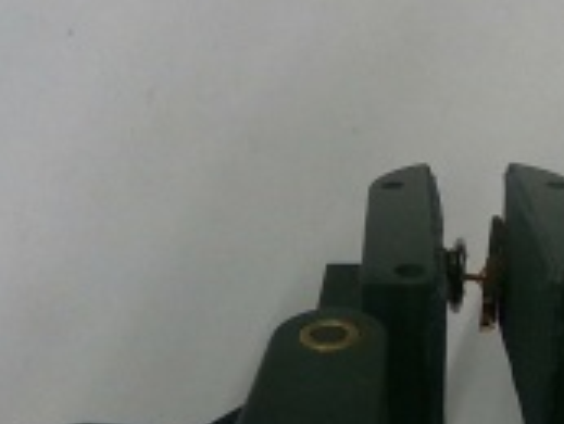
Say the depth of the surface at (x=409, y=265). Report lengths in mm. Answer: 85
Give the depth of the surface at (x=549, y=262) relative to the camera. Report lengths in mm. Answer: 81
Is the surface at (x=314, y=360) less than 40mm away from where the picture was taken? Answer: nope
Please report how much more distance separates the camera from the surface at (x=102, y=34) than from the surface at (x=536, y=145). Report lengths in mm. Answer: 23
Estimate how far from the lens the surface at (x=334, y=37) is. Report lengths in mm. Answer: 148
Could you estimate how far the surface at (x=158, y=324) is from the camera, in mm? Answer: 134
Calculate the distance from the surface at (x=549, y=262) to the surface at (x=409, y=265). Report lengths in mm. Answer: 17
